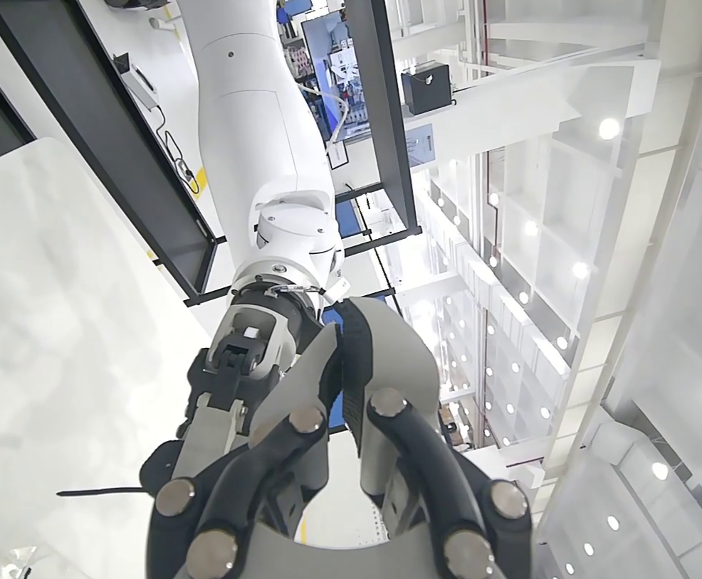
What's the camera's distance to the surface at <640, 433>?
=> approx. 3.196 m
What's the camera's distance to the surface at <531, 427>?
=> approx. 4.906 m
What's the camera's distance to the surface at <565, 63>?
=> approx. 2.634 m
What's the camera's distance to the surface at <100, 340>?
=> approx. 0.373 m
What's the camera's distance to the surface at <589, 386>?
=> approx. 3.511 m
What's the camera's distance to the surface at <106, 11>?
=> approx. 1.514 m
